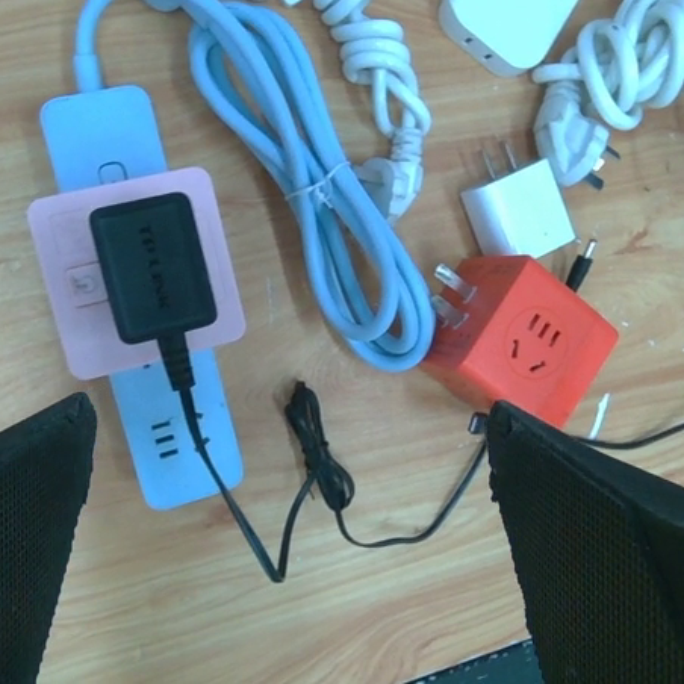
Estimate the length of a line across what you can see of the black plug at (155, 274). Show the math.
Actual size ≈ 4.9 cm
Opposite edges: (137, 202), (184, 390)
Size in the image = √((184 − 137)² + (390 − 202)²) = 194 px
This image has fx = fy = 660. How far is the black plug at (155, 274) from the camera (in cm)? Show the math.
Distance from the camera = focal length × actual size / size in the image = 660 × 4.9 / 194 = 16.7 cm
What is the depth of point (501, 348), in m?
0.273
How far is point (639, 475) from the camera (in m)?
0.098
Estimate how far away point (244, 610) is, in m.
0.317
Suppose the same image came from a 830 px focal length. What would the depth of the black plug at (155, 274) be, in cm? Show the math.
Distance from the camera = focal length × actual size / size in the image = 830 × 4.9 / 194 = 21.0 cm
